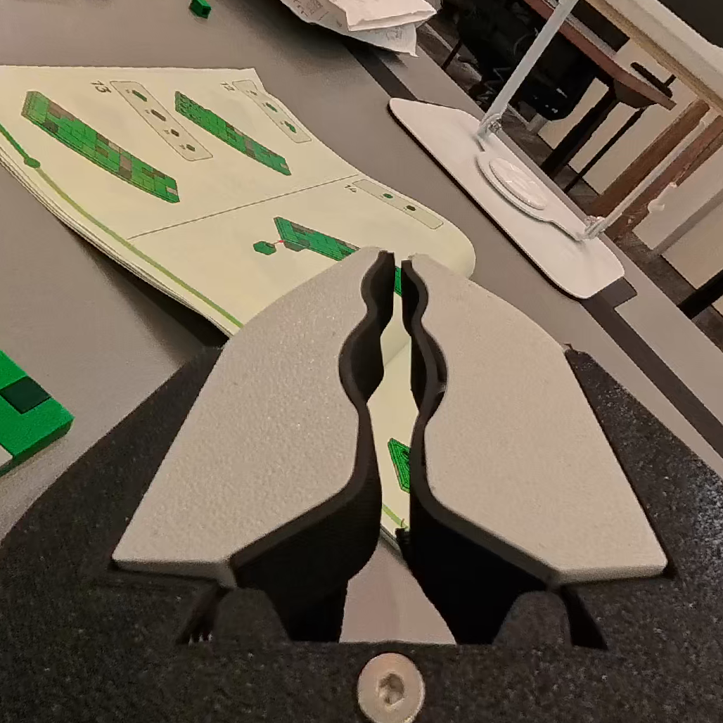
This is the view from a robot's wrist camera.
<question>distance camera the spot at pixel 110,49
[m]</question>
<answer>Around 0.273 m.</answer>
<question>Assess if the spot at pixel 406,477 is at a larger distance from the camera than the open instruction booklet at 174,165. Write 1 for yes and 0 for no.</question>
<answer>0</answer>
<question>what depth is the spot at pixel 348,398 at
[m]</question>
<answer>Around 0.087 m.</answer>
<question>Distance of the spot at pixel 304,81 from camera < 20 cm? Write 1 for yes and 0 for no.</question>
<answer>0</answer>
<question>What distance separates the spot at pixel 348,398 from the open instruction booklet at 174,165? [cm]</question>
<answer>Around 19.7 cm.</answer>
